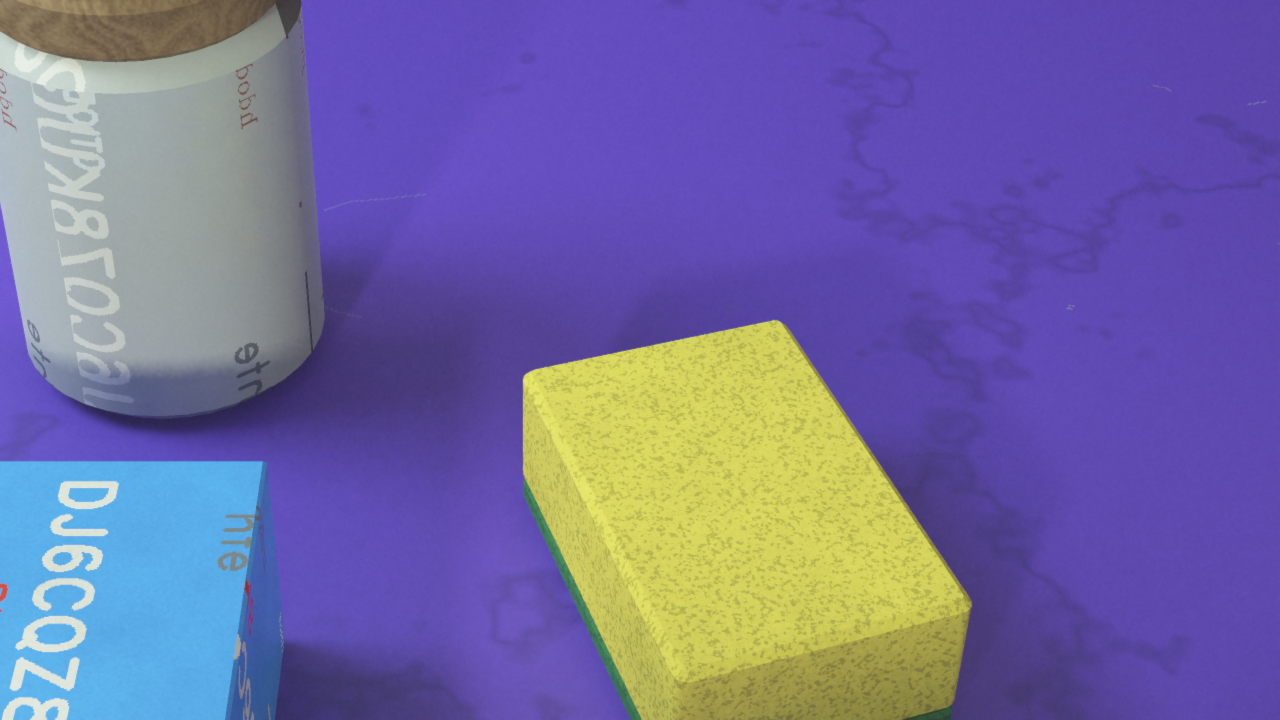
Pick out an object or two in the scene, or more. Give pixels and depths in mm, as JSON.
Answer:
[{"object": "sponge", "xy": [737, 537], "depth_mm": 465}]

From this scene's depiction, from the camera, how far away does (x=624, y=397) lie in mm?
500

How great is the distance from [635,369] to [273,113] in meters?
0.104

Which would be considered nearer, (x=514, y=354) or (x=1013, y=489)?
(x=1013, y=489)

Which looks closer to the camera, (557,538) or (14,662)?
(14,662)

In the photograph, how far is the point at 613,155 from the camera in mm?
648

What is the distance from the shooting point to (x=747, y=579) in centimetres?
45.5

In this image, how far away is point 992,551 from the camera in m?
0.521

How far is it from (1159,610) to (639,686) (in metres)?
0.130

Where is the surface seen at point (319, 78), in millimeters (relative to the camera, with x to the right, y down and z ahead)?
(-100, -88, 676)

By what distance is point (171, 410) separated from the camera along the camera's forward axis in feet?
1.770

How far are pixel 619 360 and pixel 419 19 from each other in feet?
0.770

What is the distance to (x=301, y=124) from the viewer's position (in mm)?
523

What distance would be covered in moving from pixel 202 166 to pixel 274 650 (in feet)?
0.371

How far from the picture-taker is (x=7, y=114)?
1.626ft

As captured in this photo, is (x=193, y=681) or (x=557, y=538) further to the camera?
(x=557, y=538)

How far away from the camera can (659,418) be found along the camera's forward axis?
49.5 cm

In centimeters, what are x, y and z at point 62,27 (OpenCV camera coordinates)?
(-12.6, -7.3, 47.5)
